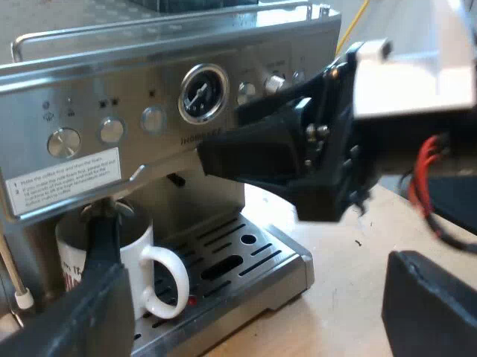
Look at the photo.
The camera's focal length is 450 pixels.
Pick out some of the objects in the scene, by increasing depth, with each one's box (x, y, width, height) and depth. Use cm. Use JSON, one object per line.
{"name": "silver espresso machine", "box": [0, 0, 341, 356], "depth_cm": 26.7}
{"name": "white mug", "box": [55, 202, 134, 117], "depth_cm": 38.3}

